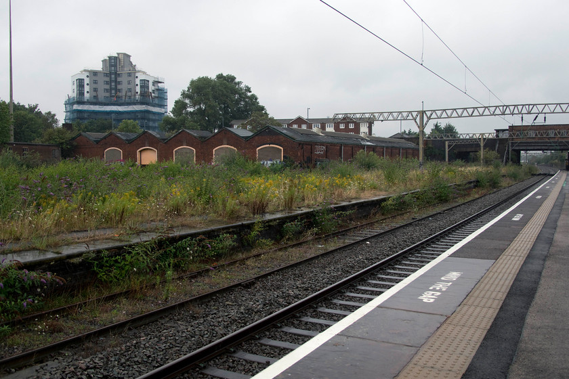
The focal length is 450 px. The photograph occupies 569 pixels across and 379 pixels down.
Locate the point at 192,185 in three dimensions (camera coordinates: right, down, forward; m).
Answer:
(-2.49, -0.10, 12.25)

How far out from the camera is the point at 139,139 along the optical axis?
51.5 meters

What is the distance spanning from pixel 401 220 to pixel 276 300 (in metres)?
10.2

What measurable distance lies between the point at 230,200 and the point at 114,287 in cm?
464

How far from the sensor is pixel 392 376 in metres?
4.19

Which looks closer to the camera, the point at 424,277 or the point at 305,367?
the point at 305,367

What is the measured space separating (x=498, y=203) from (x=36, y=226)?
20.9 metres

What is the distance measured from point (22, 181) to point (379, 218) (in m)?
11.1

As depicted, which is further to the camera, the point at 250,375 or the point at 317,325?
the point at 317,325

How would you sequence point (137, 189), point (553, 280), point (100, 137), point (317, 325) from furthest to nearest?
point (100, 137) > point (137, 189) > point (553, 280) > point (317, 325)

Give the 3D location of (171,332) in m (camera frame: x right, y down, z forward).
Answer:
(-1.31, 1.66, 5.25)

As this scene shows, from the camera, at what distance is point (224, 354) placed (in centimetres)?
475

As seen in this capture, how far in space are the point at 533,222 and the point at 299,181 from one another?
8.21m

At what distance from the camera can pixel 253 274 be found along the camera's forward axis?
26.4ft

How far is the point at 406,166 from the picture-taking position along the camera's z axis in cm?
2784

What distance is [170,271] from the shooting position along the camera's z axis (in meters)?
6.95

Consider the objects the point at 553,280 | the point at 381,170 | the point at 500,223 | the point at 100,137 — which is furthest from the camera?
the point at 100,137

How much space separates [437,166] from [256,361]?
25336 mm

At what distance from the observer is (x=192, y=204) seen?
447 inches

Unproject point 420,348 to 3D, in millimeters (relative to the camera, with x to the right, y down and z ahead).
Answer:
(1461, 1701, 4840)

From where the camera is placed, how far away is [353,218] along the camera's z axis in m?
15.2

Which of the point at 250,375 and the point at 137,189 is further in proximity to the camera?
the point at 137,189

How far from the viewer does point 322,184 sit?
57.1 ft
